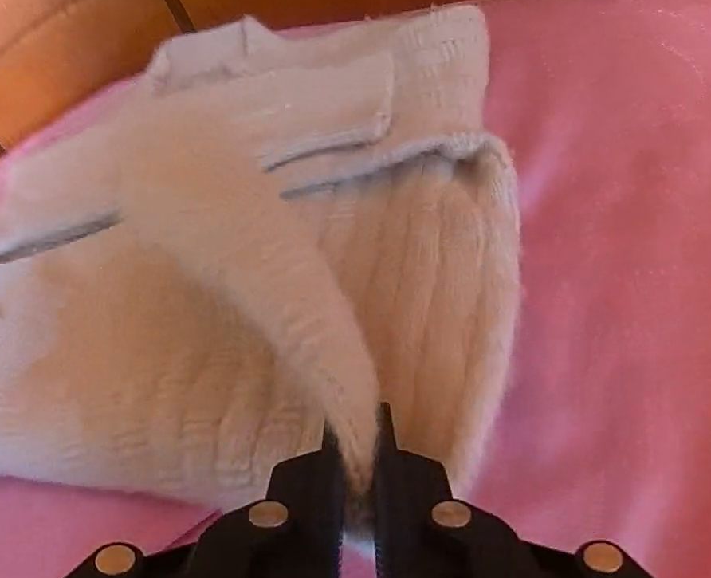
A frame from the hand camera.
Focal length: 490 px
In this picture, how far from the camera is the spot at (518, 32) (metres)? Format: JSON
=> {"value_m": 0.307}
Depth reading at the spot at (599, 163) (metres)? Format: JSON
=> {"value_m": 0.218}
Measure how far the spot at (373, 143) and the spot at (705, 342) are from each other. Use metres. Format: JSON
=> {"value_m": 0.179}
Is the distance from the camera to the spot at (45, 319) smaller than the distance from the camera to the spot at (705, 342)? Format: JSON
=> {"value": false}
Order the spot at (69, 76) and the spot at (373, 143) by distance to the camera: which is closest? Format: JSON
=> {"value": "spot at (373, 143)"}
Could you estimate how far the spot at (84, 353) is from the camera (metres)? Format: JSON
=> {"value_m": 0.218}
